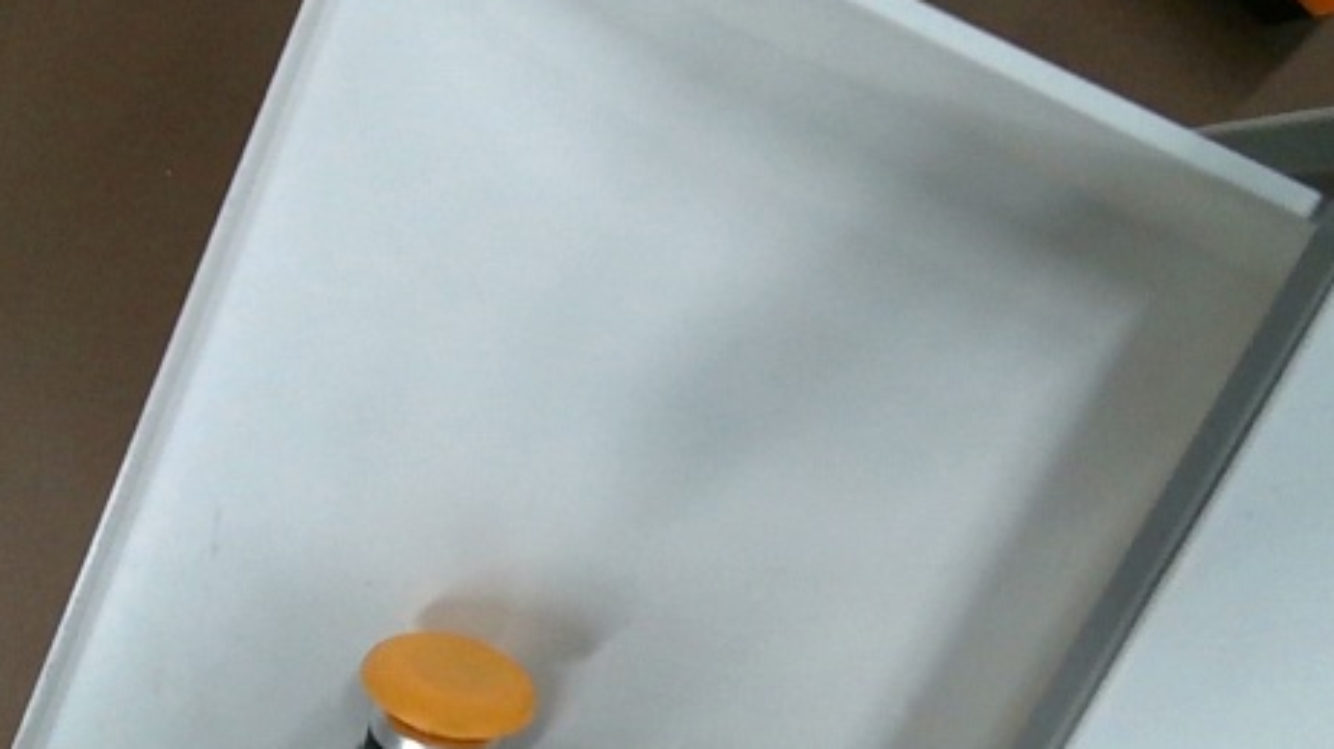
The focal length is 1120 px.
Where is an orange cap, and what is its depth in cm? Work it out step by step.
Location: (441, 683)
Opposite edges: (366, 689), (533, 689)
Apparent span = 533 - 366 = 167 px
Physical span: about 3.6 cm
Depth = focal length * physical span / apparent span = 1120 * 3.6 / 167 = 24.1 cm
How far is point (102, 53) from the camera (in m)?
0.449
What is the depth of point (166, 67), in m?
0.449
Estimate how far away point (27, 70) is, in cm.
45.1
